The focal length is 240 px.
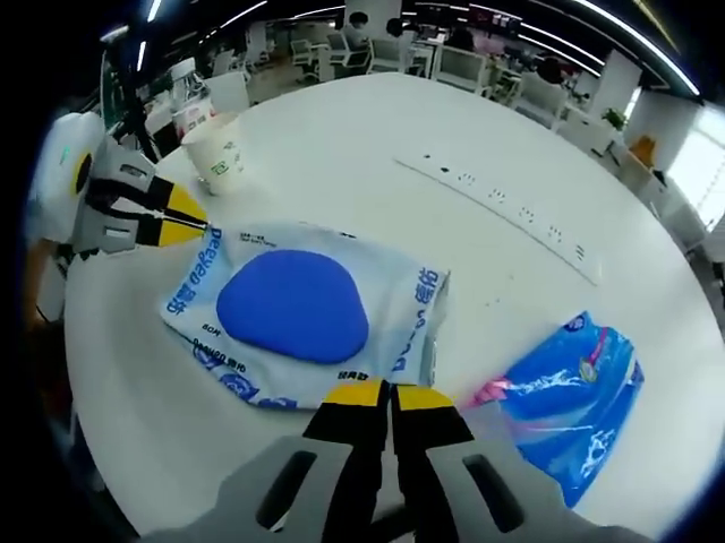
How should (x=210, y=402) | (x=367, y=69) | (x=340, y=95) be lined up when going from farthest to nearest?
1. (x=367, y=69)
2. (x=340, y=95)
3. (x=210, y=402)

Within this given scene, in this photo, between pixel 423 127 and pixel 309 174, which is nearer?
pixel 309 174

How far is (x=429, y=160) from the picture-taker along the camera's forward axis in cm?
28.9

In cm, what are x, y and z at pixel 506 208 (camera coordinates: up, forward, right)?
(7.9, 25.0, 14.6)

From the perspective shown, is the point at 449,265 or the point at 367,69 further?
the point at 367,69

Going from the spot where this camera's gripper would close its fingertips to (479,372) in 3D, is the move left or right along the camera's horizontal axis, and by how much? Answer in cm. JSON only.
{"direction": "right", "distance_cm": 5.7}

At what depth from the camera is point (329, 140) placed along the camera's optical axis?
0.992ft

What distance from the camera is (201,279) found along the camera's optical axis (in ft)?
0.540

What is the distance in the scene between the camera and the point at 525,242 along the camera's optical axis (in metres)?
0.224

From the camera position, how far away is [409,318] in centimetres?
15.5

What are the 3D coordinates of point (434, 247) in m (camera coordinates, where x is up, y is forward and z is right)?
(0.024, 0.207, 0.045)

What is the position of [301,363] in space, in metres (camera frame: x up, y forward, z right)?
(-0.056, 0.138, -0.052)

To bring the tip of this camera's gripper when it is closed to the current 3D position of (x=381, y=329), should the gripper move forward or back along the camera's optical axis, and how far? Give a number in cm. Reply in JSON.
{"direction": "forward", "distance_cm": 2.7}

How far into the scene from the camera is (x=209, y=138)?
0.549 feet

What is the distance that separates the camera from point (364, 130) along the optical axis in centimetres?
32.7

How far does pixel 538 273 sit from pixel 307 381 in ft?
0.735

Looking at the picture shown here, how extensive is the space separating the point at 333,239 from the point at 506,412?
0.175 m

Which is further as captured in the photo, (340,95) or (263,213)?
(340,95)

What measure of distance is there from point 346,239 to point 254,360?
0.379 ft

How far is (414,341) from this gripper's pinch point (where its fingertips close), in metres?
0.021

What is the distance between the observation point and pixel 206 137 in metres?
0.164

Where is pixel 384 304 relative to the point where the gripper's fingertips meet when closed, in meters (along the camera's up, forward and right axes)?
(0.035, 0.038, -0.011)

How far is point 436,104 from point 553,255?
45.0 cm

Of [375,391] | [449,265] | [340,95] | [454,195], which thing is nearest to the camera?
[375,391]

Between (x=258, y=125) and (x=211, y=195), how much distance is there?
0.220m

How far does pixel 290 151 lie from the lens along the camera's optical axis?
0.284 meters

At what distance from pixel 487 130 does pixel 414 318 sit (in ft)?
1.460
